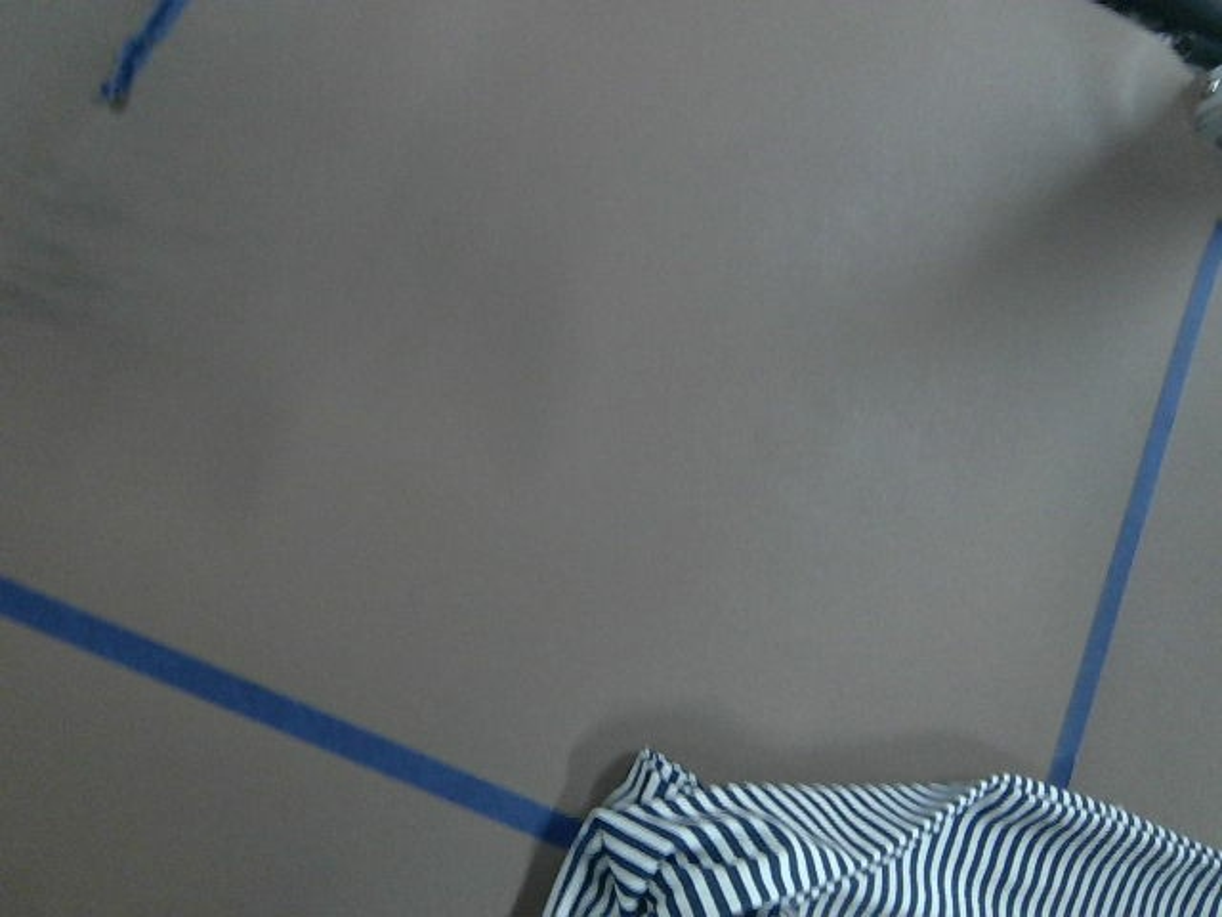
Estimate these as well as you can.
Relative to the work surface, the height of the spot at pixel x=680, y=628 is 0 mm.
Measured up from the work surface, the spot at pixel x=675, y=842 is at 26 mm.
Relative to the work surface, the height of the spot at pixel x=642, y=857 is 23 mm.
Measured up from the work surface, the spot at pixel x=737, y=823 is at 24 mm.
